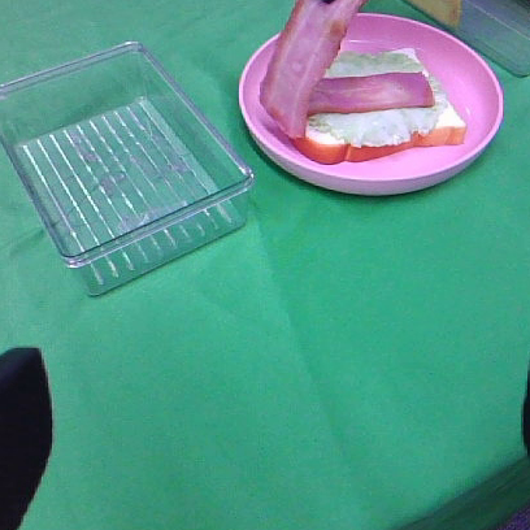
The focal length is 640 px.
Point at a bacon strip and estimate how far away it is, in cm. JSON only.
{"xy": [309, 40], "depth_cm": 43.6}
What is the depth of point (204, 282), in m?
0.432
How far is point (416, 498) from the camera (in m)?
0.344
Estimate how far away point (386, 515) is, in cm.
33.8
